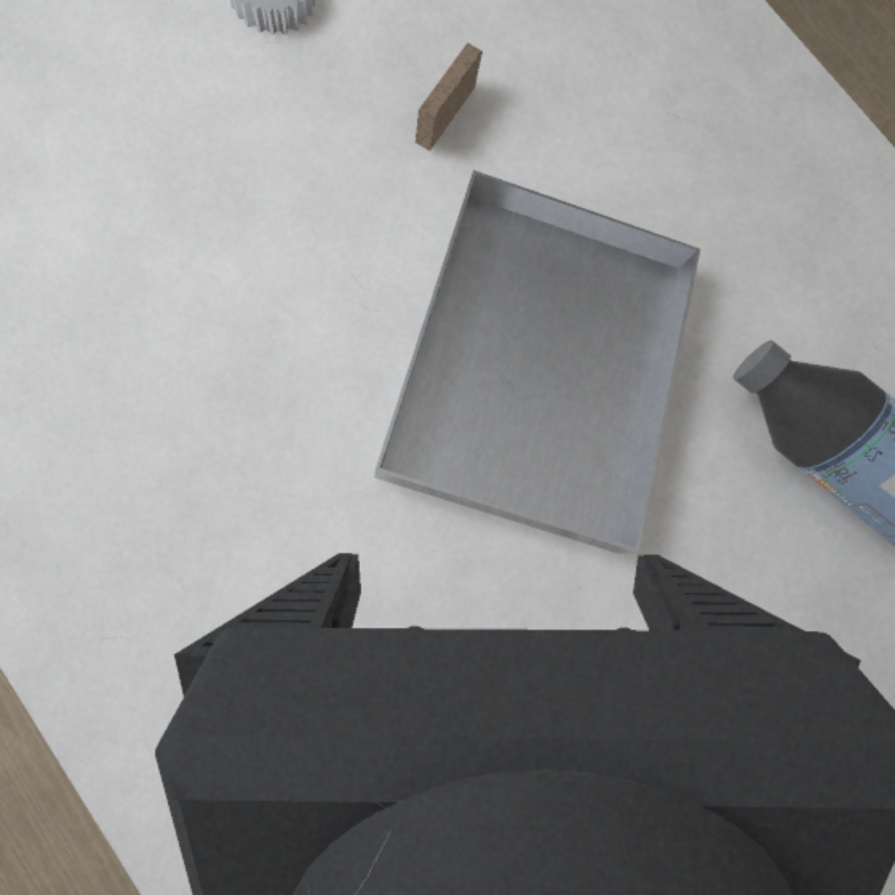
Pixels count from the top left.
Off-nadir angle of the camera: 14 degrees
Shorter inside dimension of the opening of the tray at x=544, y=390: 14.6 cm
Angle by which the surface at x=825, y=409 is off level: 41 degrees
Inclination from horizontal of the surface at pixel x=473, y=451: 0 degrees
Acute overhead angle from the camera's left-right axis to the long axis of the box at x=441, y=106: 60 degrees
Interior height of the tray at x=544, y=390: 2.2 cm
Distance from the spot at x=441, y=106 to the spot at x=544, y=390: 18.5 cm
